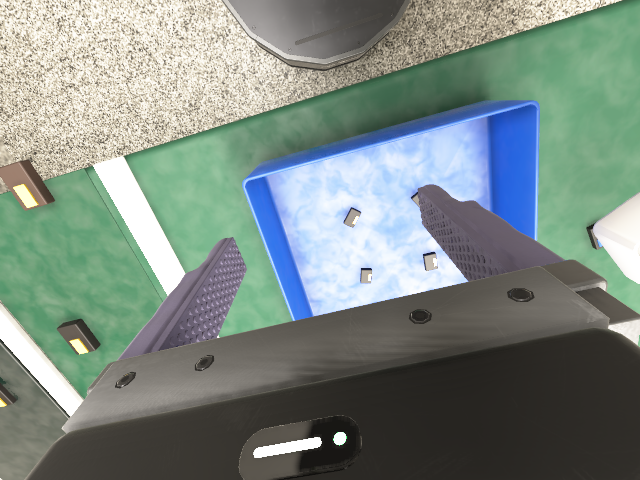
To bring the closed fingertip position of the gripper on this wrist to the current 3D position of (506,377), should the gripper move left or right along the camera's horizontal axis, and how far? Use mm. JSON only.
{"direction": "right", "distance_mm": 25}

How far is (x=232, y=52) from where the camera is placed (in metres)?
1.10

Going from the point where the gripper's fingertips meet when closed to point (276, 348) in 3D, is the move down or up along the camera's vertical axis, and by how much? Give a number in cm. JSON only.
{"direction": "down", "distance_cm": 3.0}

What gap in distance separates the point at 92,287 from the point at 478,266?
77.2 centimetres

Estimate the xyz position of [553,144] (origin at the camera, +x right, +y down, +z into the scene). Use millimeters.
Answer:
(401, -164, 531)

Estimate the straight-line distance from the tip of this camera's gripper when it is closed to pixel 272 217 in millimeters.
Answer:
368

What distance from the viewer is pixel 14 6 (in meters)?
1.05

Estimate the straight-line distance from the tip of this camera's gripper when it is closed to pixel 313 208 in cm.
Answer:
39.5

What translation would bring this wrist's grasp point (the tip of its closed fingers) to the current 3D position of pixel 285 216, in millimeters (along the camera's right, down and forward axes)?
(-69, -39, 398)

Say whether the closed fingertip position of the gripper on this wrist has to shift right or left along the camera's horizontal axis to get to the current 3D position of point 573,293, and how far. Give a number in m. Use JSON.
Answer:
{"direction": "right", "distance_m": 0.045}

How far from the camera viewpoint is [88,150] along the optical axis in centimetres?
124.4

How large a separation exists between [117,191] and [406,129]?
0.51 meters

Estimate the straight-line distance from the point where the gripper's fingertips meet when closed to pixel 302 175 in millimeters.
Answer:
383

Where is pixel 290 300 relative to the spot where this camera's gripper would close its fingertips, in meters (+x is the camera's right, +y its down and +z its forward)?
(-0.055, 0.109, 0.343)

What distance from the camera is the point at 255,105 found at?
1.17m

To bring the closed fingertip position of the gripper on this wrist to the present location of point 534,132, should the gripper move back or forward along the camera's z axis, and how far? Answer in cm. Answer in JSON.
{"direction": "forward", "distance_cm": 21.8}

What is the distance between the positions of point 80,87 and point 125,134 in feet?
0.68

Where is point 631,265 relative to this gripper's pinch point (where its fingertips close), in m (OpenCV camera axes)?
(0.297, 0.030, 0.114)

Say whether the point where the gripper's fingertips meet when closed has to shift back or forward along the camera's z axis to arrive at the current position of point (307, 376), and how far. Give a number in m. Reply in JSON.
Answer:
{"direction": "back", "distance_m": 0.125}

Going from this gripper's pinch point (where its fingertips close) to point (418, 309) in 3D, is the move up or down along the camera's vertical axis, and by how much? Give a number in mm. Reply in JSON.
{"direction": "down", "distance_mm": 21}
